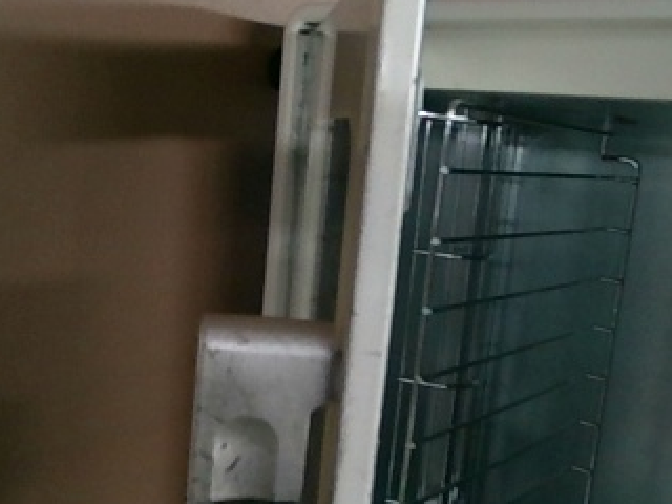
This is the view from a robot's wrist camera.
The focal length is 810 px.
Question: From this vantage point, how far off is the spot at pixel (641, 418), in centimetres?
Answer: 43.9 centimetres

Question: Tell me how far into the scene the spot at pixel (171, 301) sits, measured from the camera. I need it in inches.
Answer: 12.2 inches

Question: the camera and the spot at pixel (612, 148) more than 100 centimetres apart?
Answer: no

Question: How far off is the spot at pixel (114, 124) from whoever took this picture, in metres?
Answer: 0.275 metres

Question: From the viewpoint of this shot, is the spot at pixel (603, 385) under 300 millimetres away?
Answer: no

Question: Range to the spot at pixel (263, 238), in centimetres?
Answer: 34.4 centimetres

